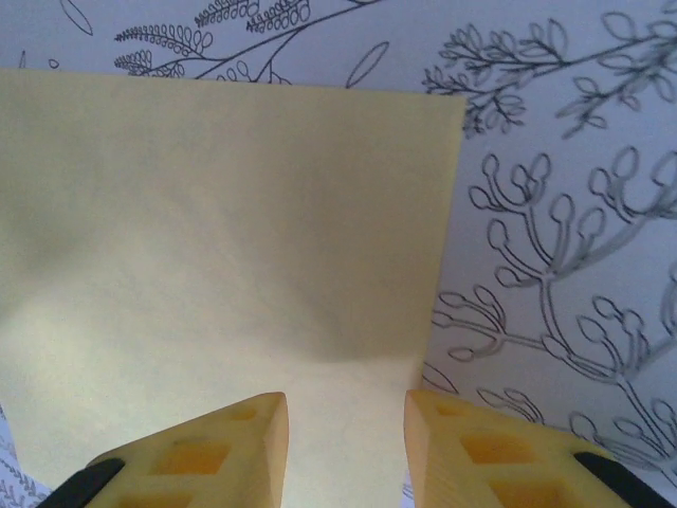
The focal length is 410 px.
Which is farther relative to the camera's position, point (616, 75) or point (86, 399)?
point (86, 399)

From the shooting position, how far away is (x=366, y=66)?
7.6 cm

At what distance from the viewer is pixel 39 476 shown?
0.681ft

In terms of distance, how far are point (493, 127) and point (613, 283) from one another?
0.034 m

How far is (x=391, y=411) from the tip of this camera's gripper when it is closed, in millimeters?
13

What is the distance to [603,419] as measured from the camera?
0.078m

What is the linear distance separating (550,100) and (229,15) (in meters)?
0.065

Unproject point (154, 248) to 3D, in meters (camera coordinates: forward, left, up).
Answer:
(0.116, 0.053, 0.002)

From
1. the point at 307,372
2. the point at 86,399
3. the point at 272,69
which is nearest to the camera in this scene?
the point at 272,69

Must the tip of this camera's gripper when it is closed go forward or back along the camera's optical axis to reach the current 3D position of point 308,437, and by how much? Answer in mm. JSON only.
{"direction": "forward", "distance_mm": 21}

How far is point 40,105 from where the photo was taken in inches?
4.64

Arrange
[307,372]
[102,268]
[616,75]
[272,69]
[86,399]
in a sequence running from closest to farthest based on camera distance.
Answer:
[616,75] < [272,69] < [307,372] < [102,268] < [86,399]

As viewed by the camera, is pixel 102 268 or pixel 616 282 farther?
pixel 102 268

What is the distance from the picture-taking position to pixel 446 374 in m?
0.090

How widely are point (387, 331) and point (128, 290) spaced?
0.084 m

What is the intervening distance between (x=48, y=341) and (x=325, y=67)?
15.5 cm

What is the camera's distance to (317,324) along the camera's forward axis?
0.329 ft

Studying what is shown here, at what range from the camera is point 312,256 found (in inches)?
3.73

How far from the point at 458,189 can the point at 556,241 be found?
0.019 m

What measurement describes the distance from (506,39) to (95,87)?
0.327ft

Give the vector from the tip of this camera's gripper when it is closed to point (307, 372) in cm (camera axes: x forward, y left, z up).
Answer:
(1.3, 1.0, 0.5)

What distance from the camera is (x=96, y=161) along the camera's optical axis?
0.115 meters

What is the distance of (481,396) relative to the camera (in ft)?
0.288

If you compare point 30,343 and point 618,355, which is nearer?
point 618,355

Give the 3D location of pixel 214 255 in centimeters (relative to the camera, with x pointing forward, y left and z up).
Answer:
(10.8, 3.3, 0.0)

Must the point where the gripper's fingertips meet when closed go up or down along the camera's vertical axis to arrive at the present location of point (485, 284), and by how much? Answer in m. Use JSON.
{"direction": "up", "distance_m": 0.030}

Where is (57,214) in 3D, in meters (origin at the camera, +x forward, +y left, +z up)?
(0.131, 0.091, 0.013)
